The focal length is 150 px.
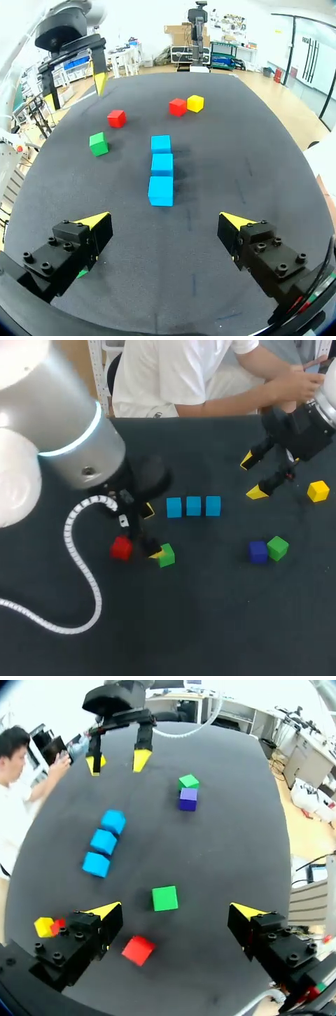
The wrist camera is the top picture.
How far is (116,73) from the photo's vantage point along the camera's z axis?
7.613 feet

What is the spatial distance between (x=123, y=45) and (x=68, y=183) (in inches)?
117.79

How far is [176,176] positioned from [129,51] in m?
2.560

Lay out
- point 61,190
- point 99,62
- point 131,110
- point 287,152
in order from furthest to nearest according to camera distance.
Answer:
point 131,110
point 287,152
point 61,190
point 99,62

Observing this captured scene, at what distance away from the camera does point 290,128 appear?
58.62 inches

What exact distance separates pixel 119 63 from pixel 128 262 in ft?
13.069

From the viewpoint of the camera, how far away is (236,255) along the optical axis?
0.072 metres

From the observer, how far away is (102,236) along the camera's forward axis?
8.3 cm

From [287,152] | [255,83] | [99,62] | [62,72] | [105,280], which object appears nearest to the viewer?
[105,280]

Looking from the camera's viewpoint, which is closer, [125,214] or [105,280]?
[105,280]

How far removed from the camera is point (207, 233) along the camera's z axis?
0.560 feet

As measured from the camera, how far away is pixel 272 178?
21.2 centimetres

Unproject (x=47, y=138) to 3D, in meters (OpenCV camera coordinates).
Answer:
(-0.355, -0.084, 0.324)

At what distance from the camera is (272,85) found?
2496mm

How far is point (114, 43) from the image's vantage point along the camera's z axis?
98.76 inches

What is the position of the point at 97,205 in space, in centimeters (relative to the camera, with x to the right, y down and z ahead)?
(-10.7, 5.7, 20.0)

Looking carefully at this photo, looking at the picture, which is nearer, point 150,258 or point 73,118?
point 150,258

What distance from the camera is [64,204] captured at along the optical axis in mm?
200

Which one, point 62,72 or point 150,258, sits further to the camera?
point 62,72

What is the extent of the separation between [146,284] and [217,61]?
4201 millimetres

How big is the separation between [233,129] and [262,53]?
504.1 cm

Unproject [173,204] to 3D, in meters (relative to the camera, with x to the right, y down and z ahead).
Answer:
(0.008, 0.050, 0.199)

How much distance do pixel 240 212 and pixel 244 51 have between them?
4.783m
